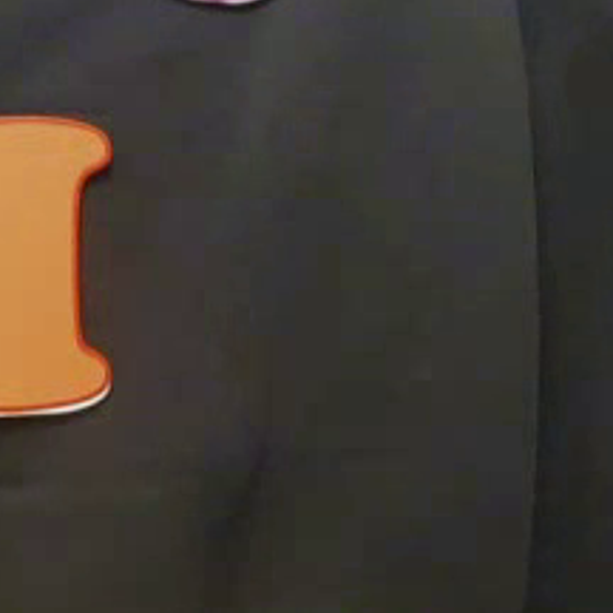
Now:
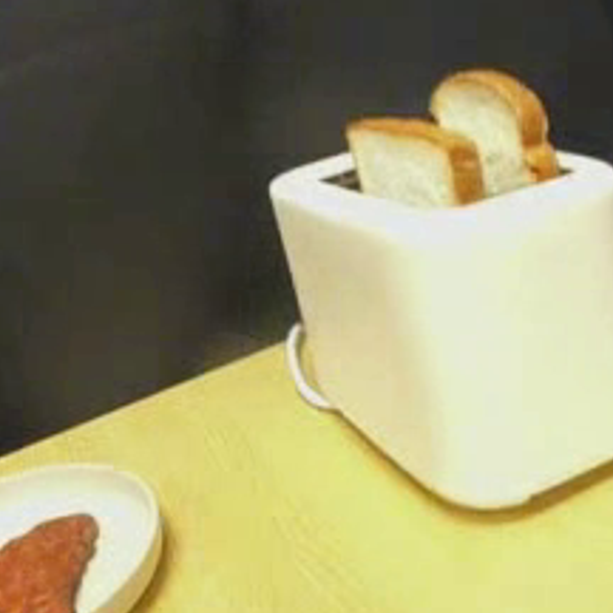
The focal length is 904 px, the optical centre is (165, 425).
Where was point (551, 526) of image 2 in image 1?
out of view
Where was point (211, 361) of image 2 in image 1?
out of view
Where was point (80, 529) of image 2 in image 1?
out of view
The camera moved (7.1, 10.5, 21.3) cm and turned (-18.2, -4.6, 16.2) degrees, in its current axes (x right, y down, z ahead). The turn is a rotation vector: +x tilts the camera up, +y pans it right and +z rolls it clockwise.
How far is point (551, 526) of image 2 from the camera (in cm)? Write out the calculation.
Match in image 1: out of view, so can't triangulate
Depth ≈ 37.9 cm
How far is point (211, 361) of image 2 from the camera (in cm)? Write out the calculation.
Match in image 1: out of view, so can't triangulate
Depth ≈ 73.8 cm
